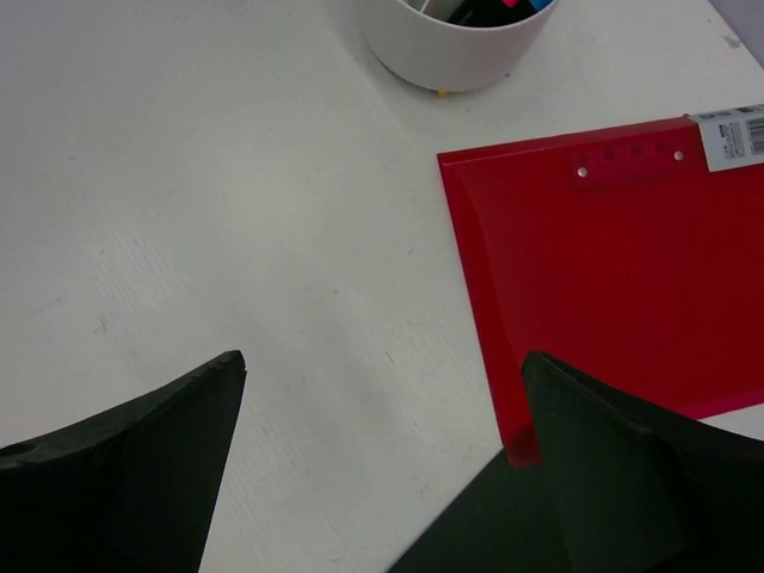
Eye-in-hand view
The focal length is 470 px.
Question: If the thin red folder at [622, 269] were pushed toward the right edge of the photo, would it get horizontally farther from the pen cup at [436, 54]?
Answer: yes

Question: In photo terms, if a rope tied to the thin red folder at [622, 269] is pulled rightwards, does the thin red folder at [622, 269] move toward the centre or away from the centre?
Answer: away from the centre

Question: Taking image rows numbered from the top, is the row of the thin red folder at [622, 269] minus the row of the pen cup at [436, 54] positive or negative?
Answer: positive

